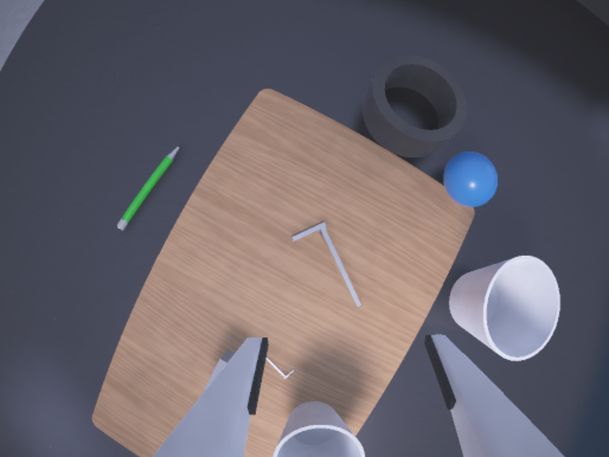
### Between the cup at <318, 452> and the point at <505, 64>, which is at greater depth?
The point at <505, 64>

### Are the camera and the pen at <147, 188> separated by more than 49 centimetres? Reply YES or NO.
NO

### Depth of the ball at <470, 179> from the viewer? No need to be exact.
Approximately 27 centimetres

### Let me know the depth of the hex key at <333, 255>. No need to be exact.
Approximately 31 centimetres

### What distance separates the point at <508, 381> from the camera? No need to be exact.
Approximately 30 centimetres

